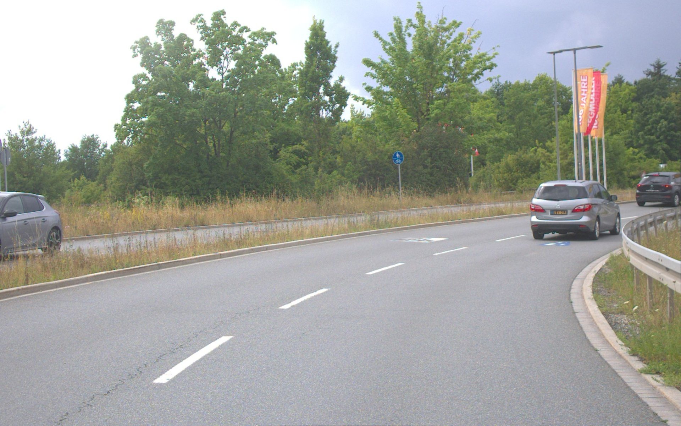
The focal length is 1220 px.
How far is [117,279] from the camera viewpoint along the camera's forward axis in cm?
1923

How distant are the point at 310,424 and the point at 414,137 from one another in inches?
1858

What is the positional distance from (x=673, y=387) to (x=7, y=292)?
33.9 feet

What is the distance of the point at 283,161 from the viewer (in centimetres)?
5890

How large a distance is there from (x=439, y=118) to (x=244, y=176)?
14.8 meters

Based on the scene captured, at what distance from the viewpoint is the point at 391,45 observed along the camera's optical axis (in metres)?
65.0

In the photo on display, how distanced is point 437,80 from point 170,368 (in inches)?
2118

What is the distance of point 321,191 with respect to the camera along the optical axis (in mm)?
56453

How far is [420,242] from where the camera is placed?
3077cm

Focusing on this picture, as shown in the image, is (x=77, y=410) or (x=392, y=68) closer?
(x=77, y=410)

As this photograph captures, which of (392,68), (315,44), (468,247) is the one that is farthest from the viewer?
(392,68)

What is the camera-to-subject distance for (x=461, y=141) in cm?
6223

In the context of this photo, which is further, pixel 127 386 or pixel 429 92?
pixel 429 92

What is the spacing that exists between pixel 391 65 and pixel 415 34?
2896mm

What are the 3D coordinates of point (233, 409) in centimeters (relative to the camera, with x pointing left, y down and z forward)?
(74, 140, 856)

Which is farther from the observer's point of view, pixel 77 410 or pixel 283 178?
pixel 283 178

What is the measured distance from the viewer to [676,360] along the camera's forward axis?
10.3 metres

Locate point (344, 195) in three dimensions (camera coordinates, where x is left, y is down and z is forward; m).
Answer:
(-0.32, -0.60, 57.38)

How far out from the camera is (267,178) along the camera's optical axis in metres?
54.2

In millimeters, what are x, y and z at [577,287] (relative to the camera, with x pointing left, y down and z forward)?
(-3722, 1223, 18915)

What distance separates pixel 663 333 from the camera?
40.9 ft

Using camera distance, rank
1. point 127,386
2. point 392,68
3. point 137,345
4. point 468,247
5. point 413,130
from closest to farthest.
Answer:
point 127,386, point 137,345, point 468,247, point 413,130, point 392,68

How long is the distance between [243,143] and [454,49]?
56.4ft
